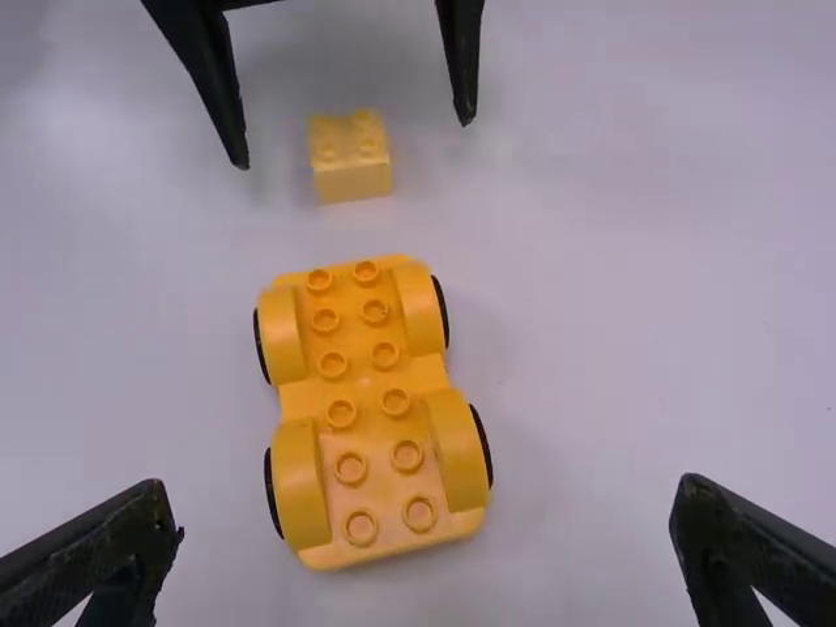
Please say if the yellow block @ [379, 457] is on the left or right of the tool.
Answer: left
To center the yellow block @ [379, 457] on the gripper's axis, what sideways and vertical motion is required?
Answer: 12 millimeters to the left / 24 millimeters down
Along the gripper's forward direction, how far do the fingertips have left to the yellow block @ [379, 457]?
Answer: 42 millimeters
